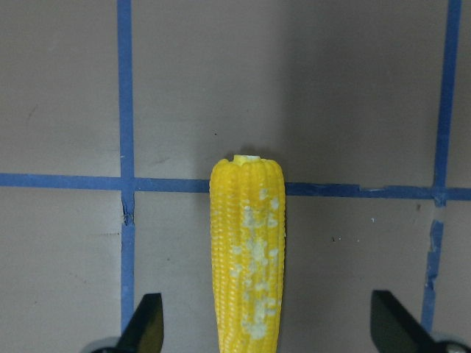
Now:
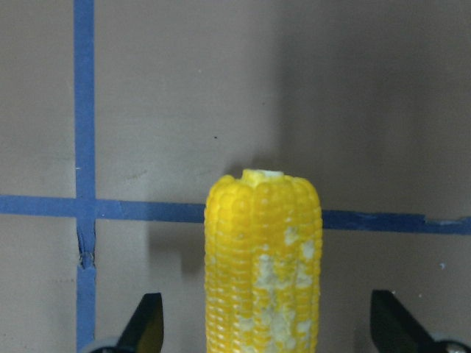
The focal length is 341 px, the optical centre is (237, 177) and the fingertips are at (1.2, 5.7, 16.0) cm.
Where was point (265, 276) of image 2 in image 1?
[248, 219]
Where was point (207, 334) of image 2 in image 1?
[212, 263]
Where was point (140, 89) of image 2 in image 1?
[164, 102]
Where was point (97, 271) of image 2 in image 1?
[135, 227]
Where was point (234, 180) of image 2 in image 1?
[228, 162]
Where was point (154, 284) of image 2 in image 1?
[175, 235]
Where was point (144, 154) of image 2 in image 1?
[167, 146]
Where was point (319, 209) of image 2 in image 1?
[282, 179]
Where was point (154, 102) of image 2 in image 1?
[174, 111]
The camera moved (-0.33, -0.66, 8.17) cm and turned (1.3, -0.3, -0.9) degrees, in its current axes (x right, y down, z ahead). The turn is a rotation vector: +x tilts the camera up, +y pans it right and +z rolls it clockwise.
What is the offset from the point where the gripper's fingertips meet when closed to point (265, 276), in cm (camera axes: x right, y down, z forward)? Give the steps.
Match in image 1: (248, 219)
Lens distortion: small
Without the rotation = (248, 219) rotated by (-1.3, 0.3, 0.9) degrees = (249, 227)
Shift in y = 227 - 276 = -49 px
Pixels from centre = 227 - 177 = 50 px
Depth = (focal length * move down - pixels from centre * move ahead) / shift = (341 * (-0.66) - 50 * 8.17) / (-49) = (-225.06 - 408.5) / (-49) = -633.56 / (-49) = 12.9 cm
Right of the camera = (x - centre x) * depth / focal length = (265 - 237) * 12.9 / 341 = 1.1 cm
Down from the camera = (y - centre y) * depth / focal length = (276 - 177) * 12.9 / 341 = 3.7 cm
From the fingertips = (right, down, depth) - fingertips = (1.1, 3.7, 12.9) - (1.2, 5.7, 16.0) = (-0.1, -2.0, -3.1) cm
Between the fingers? no
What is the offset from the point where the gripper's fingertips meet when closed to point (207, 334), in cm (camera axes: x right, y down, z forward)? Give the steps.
Match in image 1: (212, 263)
Lens distortion: small
Without the rotation = (212, 263) rotated by (-1.3, 0.3, 0.9) degrees = (212, 271)
Shift in y = 271 - 334 = -63 px
Pixels from centre = 271 - 177 = 94 px
Depth = (focal length * move down - pixels from centre * move ahead) / shift = (341 * (-0.66) - 94 * 8.17) / (-63) = (-225.06 - 767.98) / (-63) = -993.04 / (-63) = 15.8 cm
Right of the camera = (x - centre x) * depth / focal length = (207 - 237) * 15.8 / 341 = -1.4 cm
Down from the camera = (y - centre y) * depth / focal length = (334 - 177) * 15.8 / 341 = 7.3 cm
From the fingertips = (right, down, depth) - fingertips = (-1.4, 7.3, 15.8) - (1.2, 5.7, 16.0) = (-2.6, 1.6, -0.2) cm
Between the fingers? maybe
